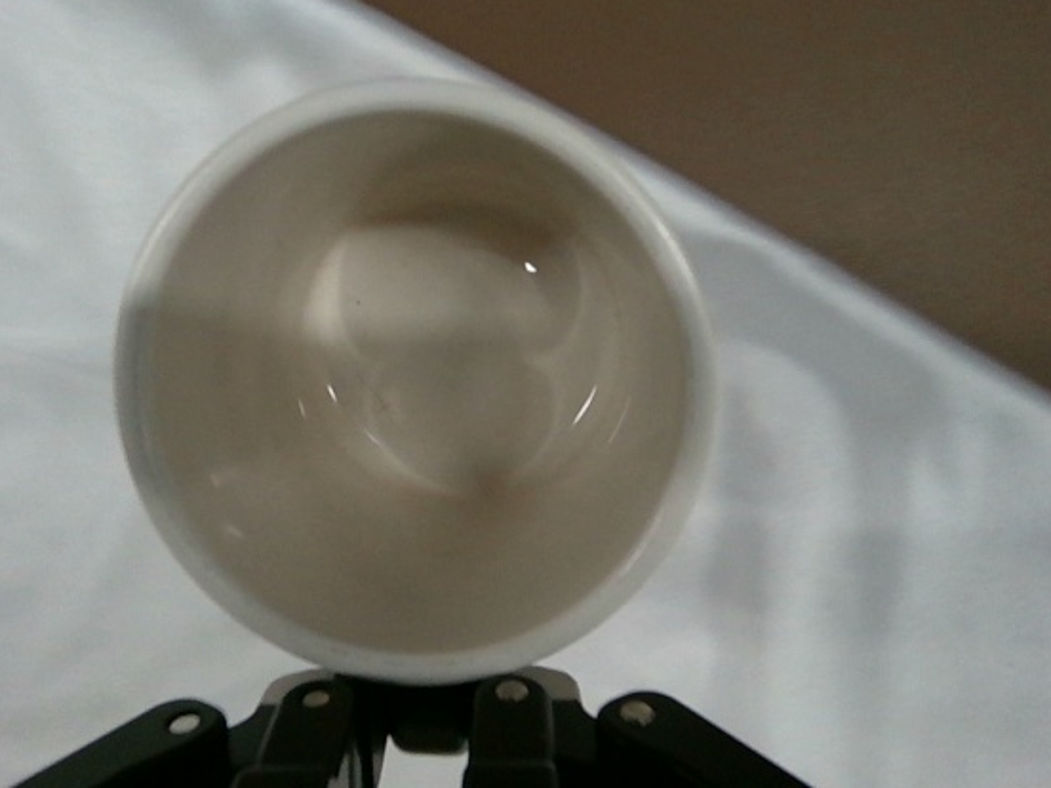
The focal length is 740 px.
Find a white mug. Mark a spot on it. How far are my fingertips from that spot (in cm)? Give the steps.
Where the fingertips would meet: at (432, 632), depth ~ 16.4 cm
White mug: at (414, 353), depth ~ 18.5 cm
Ahead = object depth - fingertip depth = 18.5 - 16.4 = 2.1 cm
Right of the fingertips ~ -0.6 cm
Down from the fingertips ~ -6.3 cm
Total distance = sqrt(ahead**2 + right**2 + down**2) = sqrt(2.1**2 + (-0.6)**2 + (-6.3)**2) = 6.7 cm
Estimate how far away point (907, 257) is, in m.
0.234
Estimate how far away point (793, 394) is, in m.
0.237
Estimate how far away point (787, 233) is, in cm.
23.6
